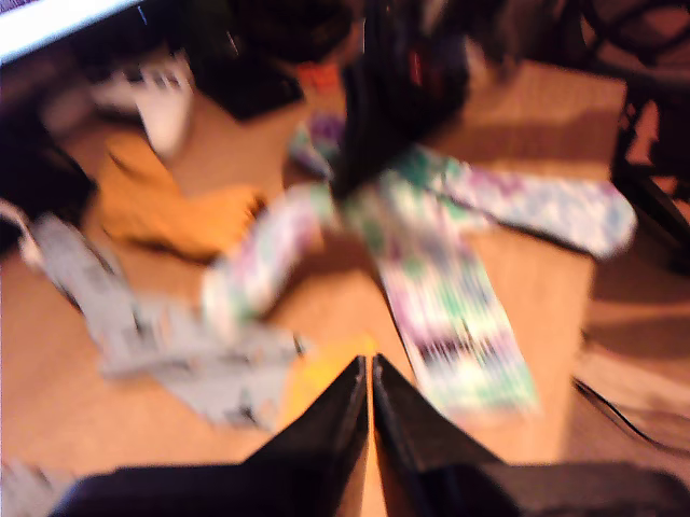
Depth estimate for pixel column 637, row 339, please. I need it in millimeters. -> It's 1256 millimeters away.
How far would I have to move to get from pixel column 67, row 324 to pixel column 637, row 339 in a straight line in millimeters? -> It's about 1306 millimeters.
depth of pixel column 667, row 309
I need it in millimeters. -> The depth is 1322 millimeters.
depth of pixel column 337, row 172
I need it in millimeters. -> I'd estimate 265 millimeters.
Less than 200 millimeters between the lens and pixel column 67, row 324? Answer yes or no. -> No
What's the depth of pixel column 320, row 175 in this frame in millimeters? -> Depth: 483 millimeters.
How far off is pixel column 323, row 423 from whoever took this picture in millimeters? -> Depth: 93 millimeters.
